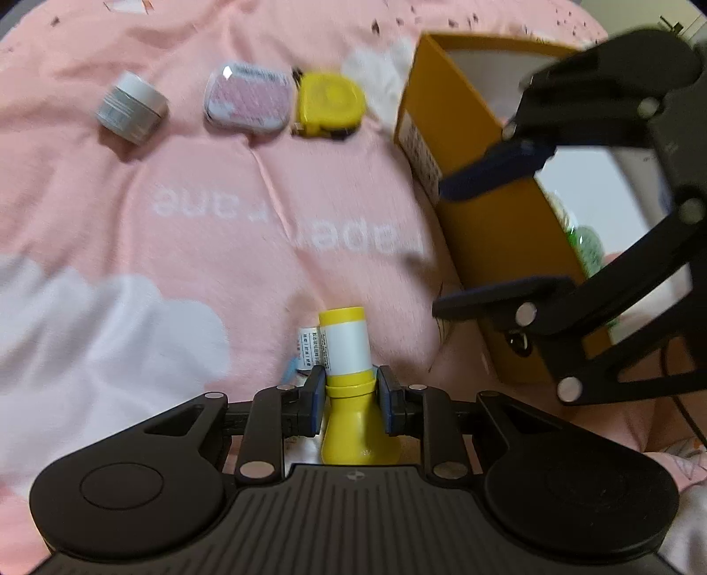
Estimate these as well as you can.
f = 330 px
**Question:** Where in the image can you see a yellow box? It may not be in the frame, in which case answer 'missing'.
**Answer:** (x=482, y=212)

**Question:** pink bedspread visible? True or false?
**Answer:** True.

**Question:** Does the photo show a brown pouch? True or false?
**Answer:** False.

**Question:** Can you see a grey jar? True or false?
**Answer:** True.

